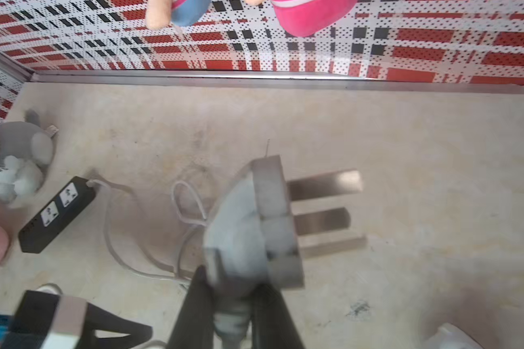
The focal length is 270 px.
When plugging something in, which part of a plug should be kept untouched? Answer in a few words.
The metal prongs

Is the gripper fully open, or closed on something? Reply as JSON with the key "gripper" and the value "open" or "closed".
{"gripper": "closed"}

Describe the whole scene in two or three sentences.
A gripper holds a grey three-pronged plug above a pale, slightly stained surface. A black power strip with white sockets and a light-coloured cord lie to the left, near a grey and white plush toy. Along the top is a red, black and white plaid pattern with parts of colourful objects in front of it.

